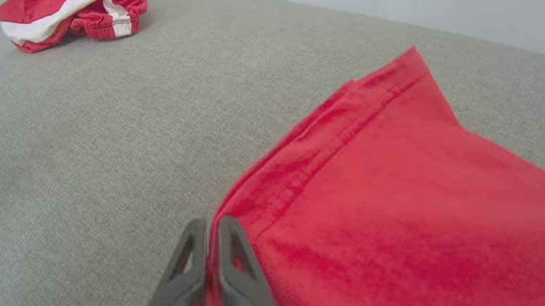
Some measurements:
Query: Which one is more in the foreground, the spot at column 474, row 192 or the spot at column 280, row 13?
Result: The spot at column 474, row 192
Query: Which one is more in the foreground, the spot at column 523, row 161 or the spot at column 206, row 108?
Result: The spot at column 523, row 161
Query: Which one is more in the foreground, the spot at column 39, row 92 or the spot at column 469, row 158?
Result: The spot at column 469, row 158
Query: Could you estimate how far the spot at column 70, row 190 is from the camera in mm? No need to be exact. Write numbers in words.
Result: Two hundred twenty-nine millimetres
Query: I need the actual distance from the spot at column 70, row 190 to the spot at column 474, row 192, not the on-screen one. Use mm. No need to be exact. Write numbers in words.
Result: Two hundred forty-eight millimetres
